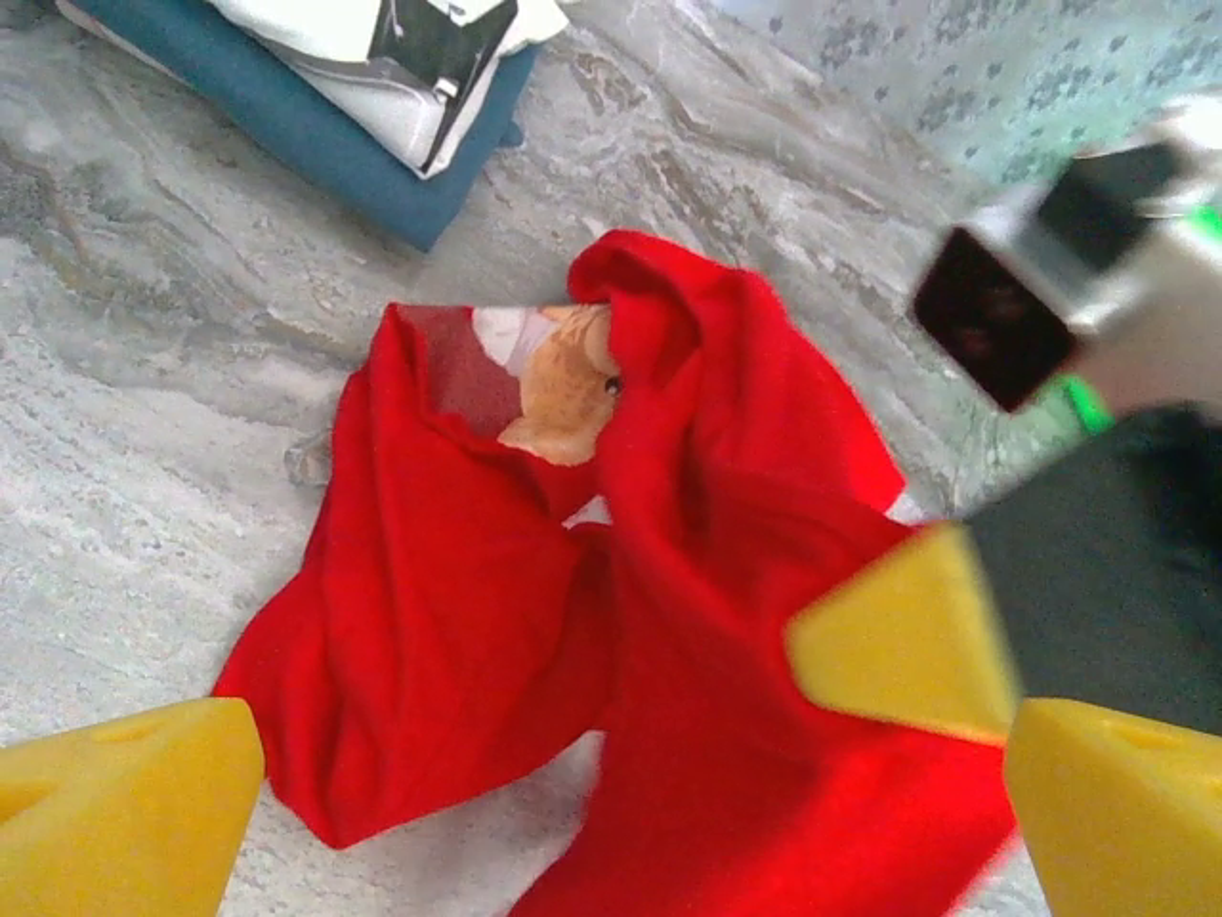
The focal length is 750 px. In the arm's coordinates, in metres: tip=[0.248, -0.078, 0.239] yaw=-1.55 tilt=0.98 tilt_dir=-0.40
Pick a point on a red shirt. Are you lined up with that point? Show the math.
Red shirt: at (478, 631)
Spot straight below the gripper: (327, 767)
Gap right in the picture ≈ 0.047 m
Gap up in the picture ≈ 0.049 m
Picture right, in the arm's axes = (cos(yaw), sin(yaw)) = (cos(-1.55), sin(-1.55)) = (0.021, -1.000)
Picture up, in the arm's axes = (-sin(yaw), cos(yaw)) = (1.000, 0.021)
Move = gap right × picture right + gap up × picture up = 0.047 × (0.021, -1.000) + 0.049 × (1.000, 0.021) = (0.050, -0.046) m
New position = tip + move = (0.248, -0.078) + (0.050, -0.046) = (0.298, -0.124) m
Distance to move = √(0.050² + (-0.046)²) = 0.068 m
Lined up (within 0.02 m)? 0.068 ≥ 0.02, so no
